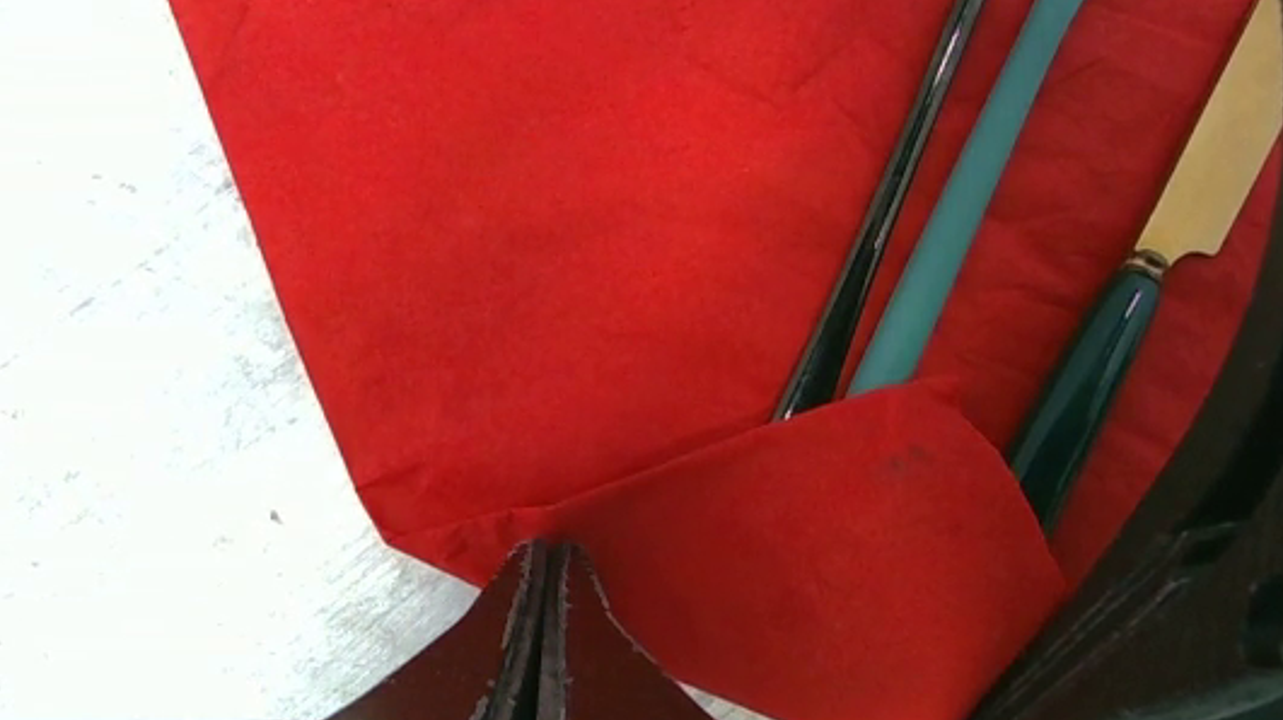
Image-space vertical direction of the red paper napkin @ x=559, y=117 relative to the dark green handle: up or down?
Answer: up
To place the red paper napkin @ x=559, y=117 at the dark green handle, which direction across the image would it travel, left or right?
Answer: right
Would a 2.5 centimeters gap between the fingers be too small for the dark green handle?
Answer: no
